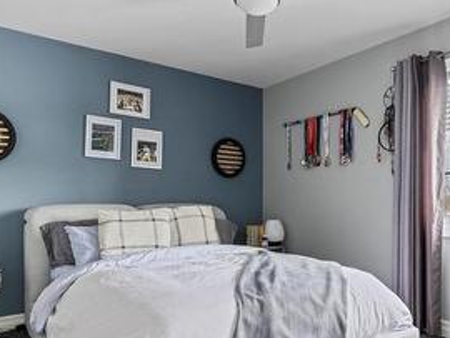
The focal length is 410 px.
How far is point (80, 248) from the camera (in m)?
2.830
